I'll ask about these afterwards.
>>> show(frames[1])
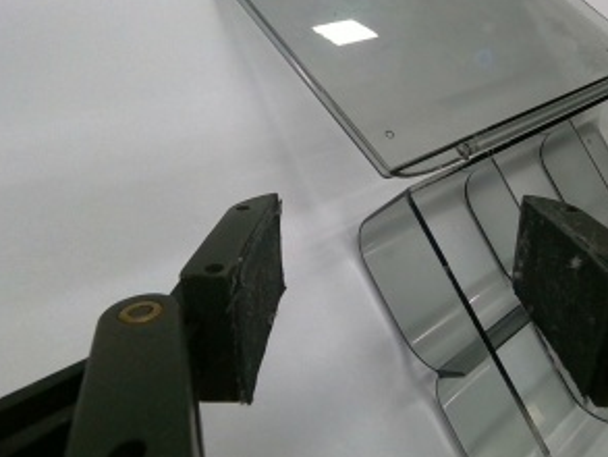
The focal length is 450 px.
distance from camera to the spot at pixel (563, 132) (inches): 9.1
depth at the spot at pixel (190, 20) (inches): 6.8
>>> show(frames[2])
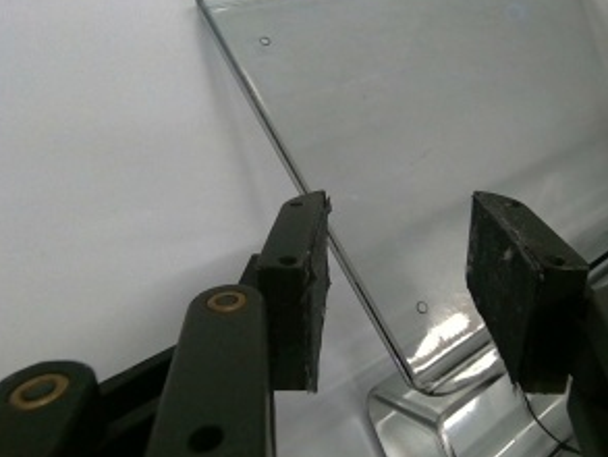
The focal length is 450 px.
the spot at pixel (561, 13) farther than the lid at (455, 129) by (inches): 1.2
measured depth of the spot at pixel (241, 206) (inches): 5.3
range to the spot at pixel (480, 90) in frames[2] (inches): 6.6
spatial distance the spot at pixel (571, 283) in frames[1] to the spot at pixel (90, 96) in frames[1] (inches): 5.9
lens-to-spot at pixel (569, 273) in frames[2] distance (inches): 2.6
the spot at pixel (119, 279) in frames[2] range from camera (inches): 4.8
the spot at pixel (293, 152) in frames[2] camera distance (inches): 5.4
